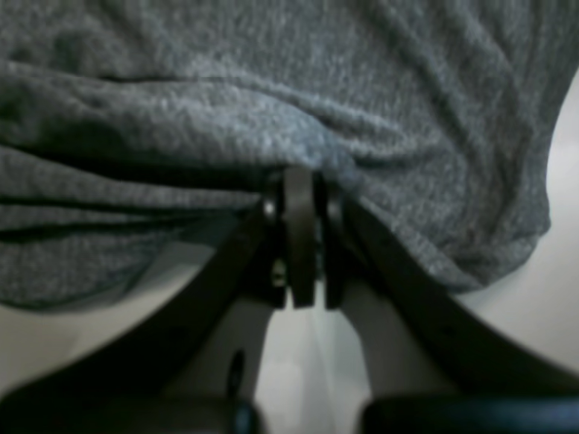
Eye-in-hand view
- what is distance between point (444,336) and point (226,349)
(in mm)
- 40 mm
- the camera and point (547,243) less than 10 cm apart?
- no
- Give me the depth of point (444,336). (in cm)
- 5.3 cm
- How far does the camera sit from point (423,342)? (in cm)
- 5.3 cm
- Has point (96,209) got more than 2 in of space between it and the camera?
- yes
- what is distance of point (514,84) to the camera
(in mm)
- 175 mm
